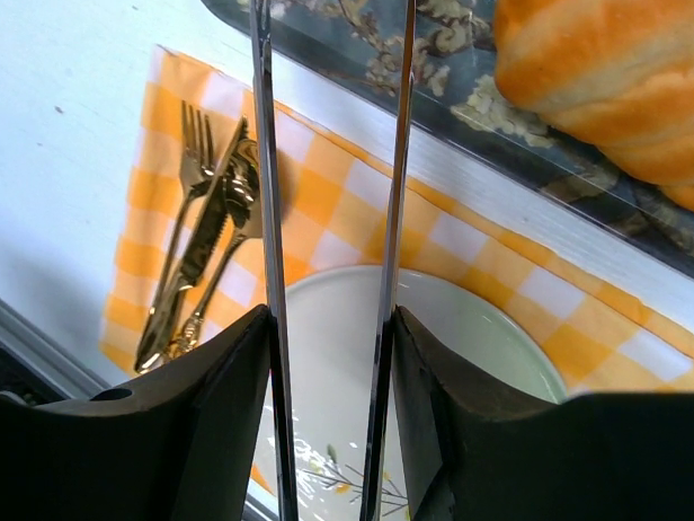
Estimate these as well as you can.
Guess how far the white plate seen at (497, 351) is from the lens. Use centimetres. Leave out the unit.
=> 22.1
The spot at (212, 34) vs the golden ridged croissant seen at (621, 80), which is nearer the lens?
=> golden ridged croissant seen at (621, 80)
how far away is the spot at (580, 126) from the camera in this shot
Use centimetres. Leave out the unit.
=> 14.5
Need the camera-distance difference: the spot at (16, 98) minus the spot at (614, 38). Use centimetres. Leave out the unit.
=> 21.0
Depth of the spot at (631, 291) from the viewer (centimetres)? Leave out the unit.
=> 19.7
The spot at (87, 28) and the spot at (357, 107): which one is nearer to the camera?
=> spot at (357, 107)
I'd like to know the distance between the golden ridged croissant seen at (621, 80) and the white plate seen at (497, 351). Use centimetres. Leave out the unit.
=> 13.6
